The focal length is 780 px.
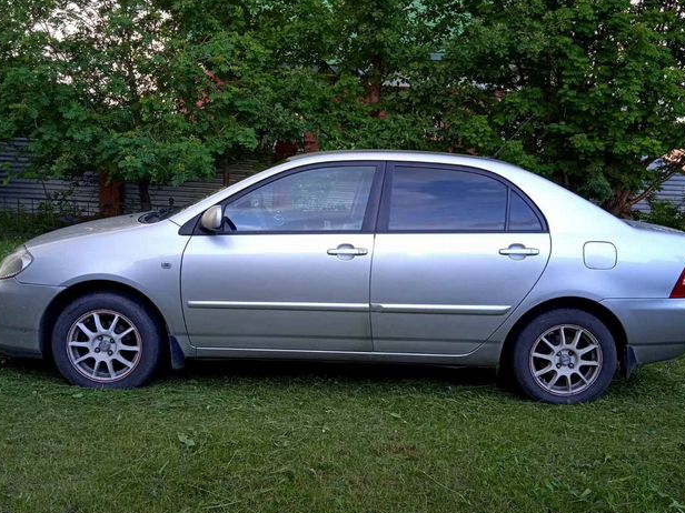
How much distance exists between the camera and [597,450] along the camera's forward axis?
13.5 ft

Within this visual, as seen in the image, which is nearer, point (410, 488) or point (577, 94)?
point (410, 488)

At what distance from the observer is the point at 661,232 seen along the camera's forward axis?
5148 mm

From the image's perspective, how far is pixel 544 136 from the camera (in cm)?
1019

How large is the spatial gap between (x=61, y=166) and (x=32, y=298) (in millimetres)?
5188

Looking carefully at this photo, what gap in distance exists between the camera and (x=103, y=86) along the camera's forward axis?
33.3ft

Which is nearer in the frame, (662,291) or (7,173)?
(662,291)

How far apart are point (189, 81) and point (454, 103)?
3385 mm

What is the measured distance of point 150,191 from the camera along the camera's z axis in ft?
42.5

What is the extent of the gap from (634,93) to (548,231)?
502 cm

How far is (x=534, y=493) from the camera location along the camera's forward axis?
11.7ft

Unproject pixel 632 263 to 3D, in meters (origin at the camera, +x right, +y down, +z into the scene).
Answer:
(1.83, 0.05, 4.91)

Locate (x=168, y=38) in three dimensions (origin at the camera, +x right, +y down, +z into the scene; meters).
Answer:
(-2.25, -2.82, 10.01)

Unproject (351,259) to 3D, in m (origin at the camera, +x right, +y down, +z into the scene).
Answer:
(0.06, 0.02, 4.90)

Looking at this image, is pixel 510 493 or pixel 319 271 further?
pixel 319 271

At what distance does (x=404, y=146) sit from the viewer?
9.94 m

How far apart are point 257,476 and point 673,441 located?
232 cm

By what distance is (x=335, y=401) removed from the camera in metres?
4.89

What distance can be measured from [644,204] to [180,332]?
31.6ft

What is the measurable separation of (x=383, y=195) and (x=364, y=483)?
2.05 m

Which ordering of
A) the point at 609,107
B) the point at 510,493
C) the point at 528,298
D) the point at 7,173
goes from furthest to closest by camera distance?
the point at 7,173, the point at 609,107, the point at 528,298, the point at 510,493

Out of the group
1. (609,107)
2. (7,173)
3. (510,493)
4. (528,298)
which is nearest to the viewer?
(510,493)

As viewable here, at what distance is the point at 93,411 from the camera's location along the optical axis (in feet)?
14.8
